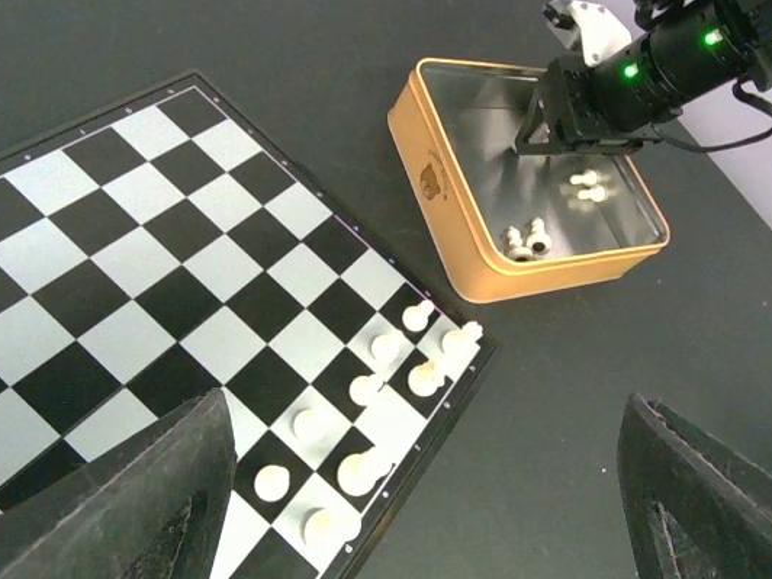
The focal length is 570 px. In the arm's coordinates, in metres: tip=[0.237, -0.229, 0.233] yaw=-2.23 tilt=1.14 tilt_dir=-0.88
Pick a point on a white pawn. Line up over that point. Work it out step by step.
White pawn: pixel (417, 314)
Going straight down, the gripper lands at: (227, 566)
Offset right in the picture ≈ 0.082 m
Offset up in the picture ≈ 0.139 m
Picture right, in the arm's axes = (cos(yaw), sin(yaw)) = (cos(-2.23), sin(-2.23)) = (-0.612, -0.790)
Picture up, in the arm's axes = (-sin(yaw), cos(yaw)) = (0.790, -0.612)
Move = offset right × picture right + offset up × picture up = 0.082 × (-0.612, -0.790) + 0.139 × (0.790, -0.612) = (0.060, -0.150) m
Target = tip + move = (0.237, -0.229) + (0.060, -0.150) = (0.297, -0.379) m
Length of the move = √(0.060² + (-0.150)²) = 0.162 m
Already lined up (within 0.02 m)? 0.162 ≥ 0.02, so no
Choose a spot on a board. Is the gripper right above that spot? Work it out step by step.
Board: pixel (153, 260)
Going straight down, the gripper lands at: (227, 566)
Offset right in the picture ≈ -0.069 m
Offset up in the picture ≈ 0.139 m
Picture right, in the arm's axes = (cos(yaw), sin(yaw)) = (cos(-2.23), sin(-2.23)) = (-0.612, -0.790)
Picture up, in the arm's axes = (-sin(yaw), cos(yaw)) = (0.790, -0.612)
Move = offset right × picture right + offset up × picture up = -0.069 × (-0.612, -0.790) + 0.139 × (0.790, -0.612) = (0.152, -0.031) m
Target = tip + move = (0.237, -0.229) + (0.152, -0.031) = (0.389, -0.260) m
Length of the move = √(0.152² + (-0.031)²) = 0.155 m
Lined up (within 0.02 m)? 0.155 ≥ 0.02, so no
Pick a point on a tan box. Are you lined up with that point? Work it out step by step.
Tan box: pixel (478, 100)
Going straight down, the gripper lands at: (227, 566)
Offset right in the picture ≈ 0.137 m
Offset up in the picture ≈ 0.368 m
Picture right, in the arm's axes = (cos(yaw), sin(yaw)) = (cos(-2.23), sin(-2.23)) = (-0.612, -0.790)
Picture up, in the arm's axes = (-sin(yaw), cos(yaw)) = (0.790, -0.612)
Move = offset right × picture right + offset up × picture up = 0.137 × (-0.612, -0.790) + 0.368 × (0.790, -0.612) = (0.207, -0.333) m
Target = tip + move = (0.237, -0.229) + (0.207, -0.333) = (0.444, -0.562) m
Length of the move = √(0.207² + (-0.333)²) = 0.392 m
Lined up (within 0.02 m)? 0.392 ≥ 0.02, so no
